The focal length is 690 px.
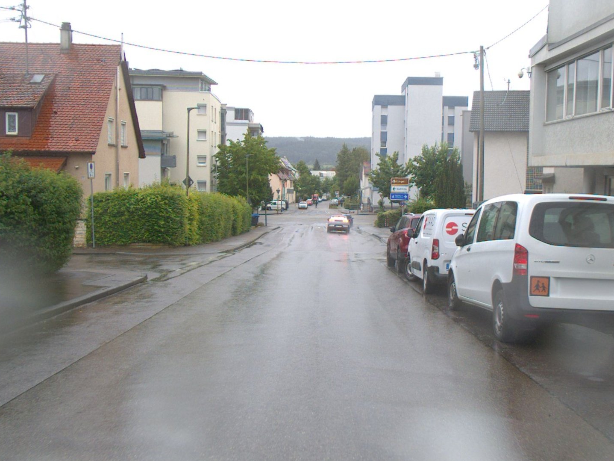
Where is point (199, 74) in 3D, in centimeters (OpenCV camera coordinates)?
(-1188, -1642, 7664)

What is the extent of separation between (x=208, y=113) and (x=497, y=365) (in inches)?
2821

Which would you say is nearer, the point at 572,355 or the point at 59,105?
the point at 572,355

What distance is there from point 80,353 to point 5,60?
3056cm

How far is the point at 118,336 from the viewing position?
923cm

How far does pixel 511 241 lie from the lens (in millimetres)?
8911

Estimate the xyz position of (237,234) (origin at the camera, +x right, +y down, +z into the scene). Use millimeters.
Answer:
(-4808, 258, 48043)

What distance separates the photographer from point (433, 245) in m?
14.5

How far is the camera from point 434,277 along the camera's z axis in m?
14.4

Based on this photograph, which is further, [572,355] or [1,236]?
[1,236]

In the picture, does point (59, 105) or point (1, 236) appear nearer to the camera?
point (1, 236)

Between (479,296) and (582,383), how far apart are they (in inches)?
99.9

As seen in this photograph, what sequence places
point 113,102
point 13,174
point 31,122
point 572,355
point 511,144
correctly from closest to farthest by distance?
1. point 572,355
2. point 13,174
3. point 31,122
4. point 113,102
5. point 511,144

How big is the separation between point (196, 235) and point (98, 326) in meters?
23.4

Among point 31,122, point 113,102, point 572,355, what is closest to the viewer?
point 572,355

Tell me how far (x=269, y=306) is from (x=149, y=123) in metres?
66.3

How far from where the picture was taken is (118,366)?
7408mm

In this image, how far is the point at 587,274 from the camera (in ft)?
27.4

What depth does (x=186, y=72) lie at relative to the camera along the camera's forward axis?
7673 cm

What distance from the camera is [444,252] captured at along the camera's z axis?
46.9 feet

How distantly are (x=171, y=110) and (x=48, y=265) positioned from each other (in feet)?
210

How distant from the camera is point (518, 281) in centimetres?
854

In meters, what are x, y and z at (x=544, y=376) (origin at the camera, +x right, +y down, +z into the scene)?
(2.90, 1.70, 8.35)
